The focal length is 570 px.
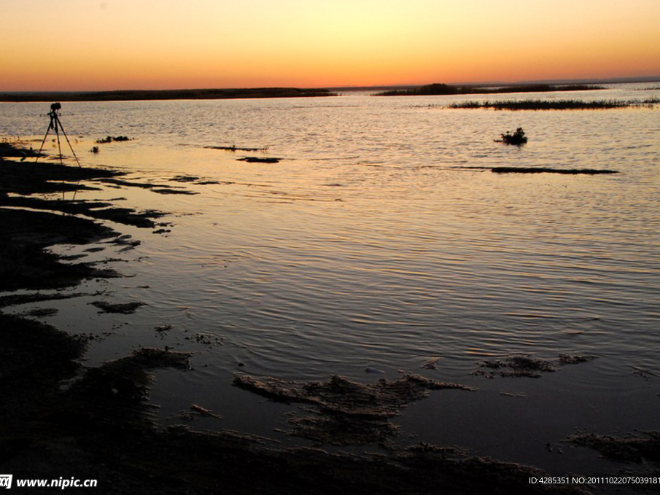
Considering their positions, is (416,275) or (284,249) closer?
(416,275)

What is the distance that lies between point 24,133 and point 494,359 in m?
60.0

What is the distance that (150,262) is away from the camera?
1301cm

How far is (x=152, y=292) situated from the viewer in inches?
431

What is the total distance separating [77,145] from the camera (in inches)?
1763

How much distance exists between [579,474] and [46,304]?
8.76 meters

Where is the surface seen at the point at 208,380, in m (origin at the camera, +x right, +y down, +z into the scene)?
(-1.60, 1.74, 7.44)

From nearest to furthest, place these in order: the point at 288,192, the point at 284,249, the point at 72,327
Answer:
the point at 72,327 → the point at 284,249 → the point at 288,192

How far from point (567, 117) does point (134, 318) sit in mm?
61699

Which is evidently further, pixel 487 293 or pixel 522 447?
pixel 487 293

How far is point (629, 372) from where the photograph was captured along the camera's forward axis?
7.65 metres

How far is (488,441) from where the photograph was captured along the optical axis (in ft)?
19.9

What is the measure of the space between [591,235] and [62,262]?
524 inches

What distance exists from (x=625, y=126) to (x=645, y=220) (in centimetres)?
3558

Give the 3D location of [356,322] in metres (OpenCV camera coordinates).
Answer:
(0.44, 1.24, 9.45)

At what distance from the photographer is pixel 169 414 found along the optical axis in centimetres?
647

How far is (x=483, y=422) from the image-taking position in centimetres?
646

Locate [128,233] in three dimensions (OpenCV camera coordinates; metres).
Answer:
(-5.61, -0.39, 15.76)

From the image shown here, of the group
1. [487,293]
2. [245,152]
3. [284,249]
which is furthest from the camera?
[245,152]

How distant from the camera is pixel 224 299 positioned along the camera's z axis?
10.7m

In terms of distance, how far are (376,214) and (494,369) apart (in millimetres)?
11631

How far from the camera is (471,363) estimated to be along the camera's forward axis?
7947 mm

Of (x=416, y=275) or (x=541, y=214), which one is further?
(x=541, y=214)
